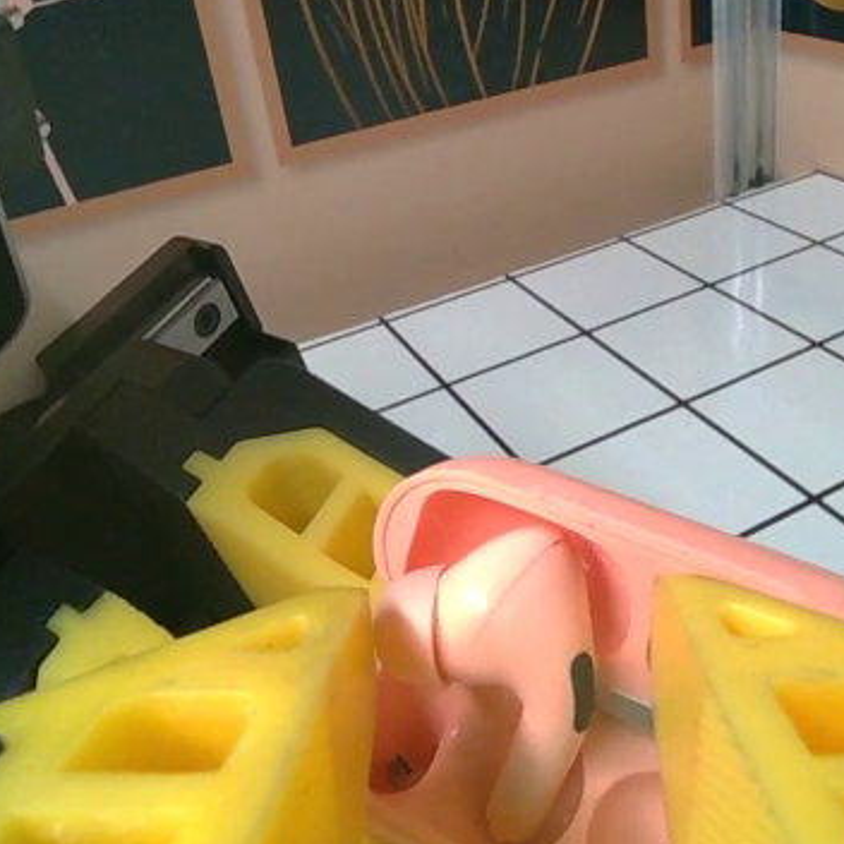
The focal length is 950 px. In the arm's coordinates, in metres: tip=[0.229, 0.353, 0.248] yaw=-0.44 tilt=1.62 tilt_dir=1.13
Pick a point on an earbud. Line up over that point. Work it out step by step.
Earbud: pixel (523, 658)
Spot straight below the gripper: (507, 632)
Offset right in the image: about 0.001 m
Offset up in the image: about -0.004 m
Image right, in the arm's axes = (cos(yaw), sin(yaw)) = (cos(-0.44), sin(-0.44)) = (0.905, -0.426)
Image up, in the arm's axes = (-sin(yaw), cos(yaw)) = (0.426, 0.905)
Move = offset right * image right + offset up * image up = 0.001 * (0.905, -0.426) + (-0.004) * (0.426, 0.905) = (-0.001, -0.004) m
Goal = tip + move = (0.229, 0.353) + (-0.001, -0.004) = (0.228, 0.349) m
Distance to move = sqrt((-0.001)^2 + (-0.004)^2) = 0.004 m
Lined up to begin with (within 0.02 m)? 0.004 < 0.02, so yes
